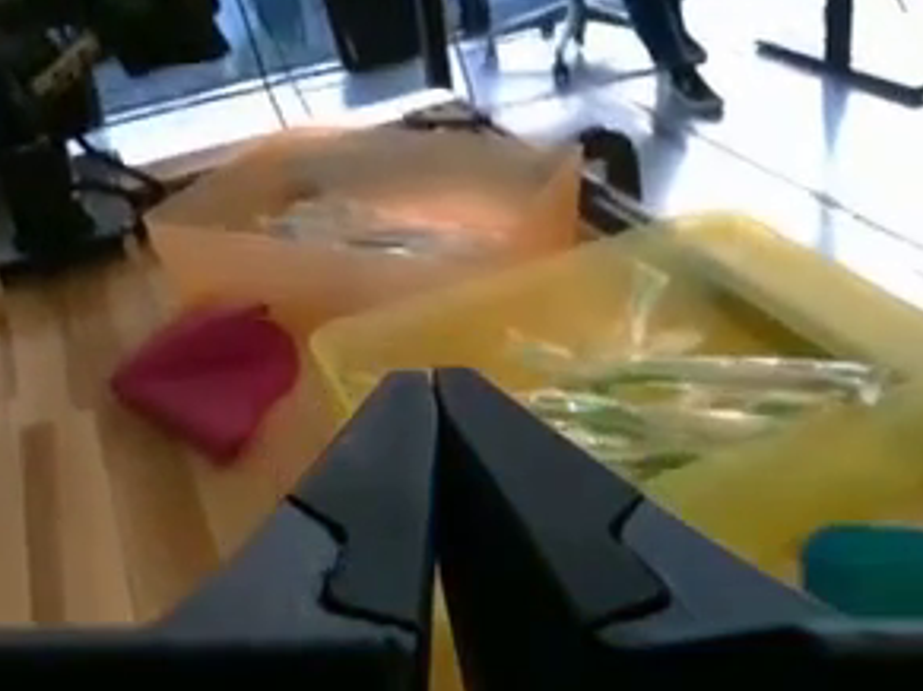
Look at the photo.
If the magenta cloth @ (210, 372) swapped spots with whatever lies at the centre of the frame, would the magenta cloth @ (210, 372) head left or right? Right
To centre the magenta cloth @ (210, 372) in view, should the wrist camera pan right or left? Left
